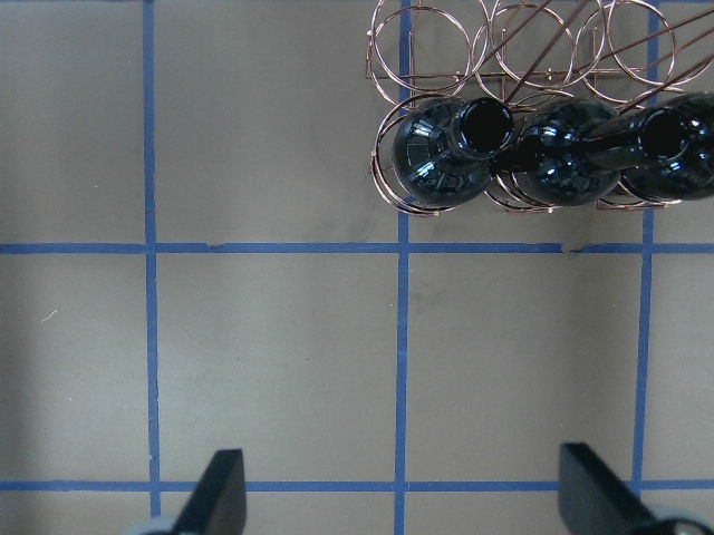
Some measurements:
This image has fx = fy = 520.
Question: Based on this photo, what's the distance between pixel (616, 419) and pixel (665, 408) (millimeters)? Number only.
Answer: 51

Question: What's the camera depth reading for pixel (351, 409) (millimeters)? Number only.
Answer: 516

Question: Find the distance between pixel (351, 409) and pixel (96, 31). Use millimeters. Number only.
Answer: 440

